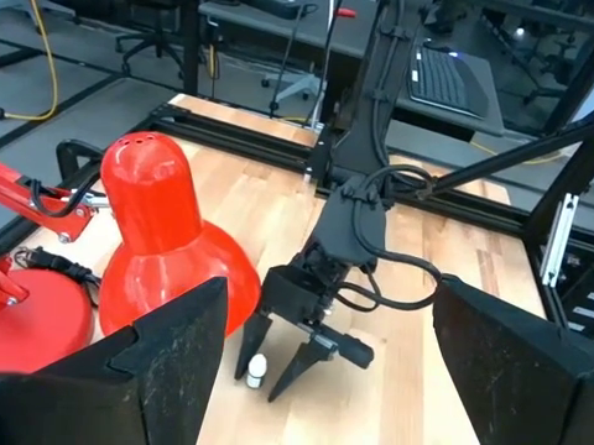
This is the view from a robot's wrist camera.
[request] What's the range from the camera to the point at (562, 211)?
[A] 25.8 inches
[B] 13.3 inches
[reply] A
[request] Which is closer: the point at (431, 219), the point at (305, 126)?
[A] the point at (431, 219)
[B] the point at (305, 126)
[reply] A
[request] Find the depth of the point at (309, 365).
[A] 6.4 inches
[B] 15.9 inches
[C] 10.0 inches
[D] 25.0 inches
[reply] B
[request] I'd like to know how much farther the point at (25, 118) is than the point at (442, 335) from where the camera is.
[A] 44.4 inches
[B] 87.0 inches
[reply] B
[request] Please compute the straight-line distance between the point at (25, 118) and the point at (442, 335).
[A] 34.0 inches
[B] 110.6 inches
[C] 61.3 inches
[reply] B
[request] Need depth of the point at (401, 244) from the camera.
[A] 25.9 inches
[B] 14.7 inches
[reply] A
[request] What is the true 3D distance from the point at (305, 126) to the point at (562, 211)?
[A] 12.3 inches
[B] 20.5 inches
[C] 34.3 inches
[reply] B
